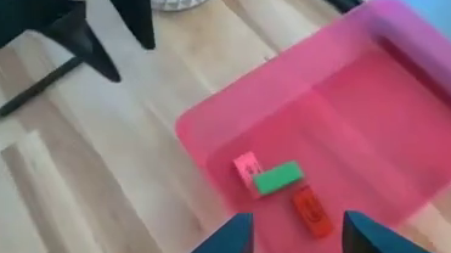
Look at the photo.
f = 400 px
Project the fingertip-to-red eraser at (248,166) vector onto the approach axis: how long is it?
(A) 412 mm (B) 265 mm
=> (B) 265 mm
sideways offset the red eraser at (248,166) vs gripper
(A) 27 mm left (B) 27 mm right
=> (A) 27 mm left
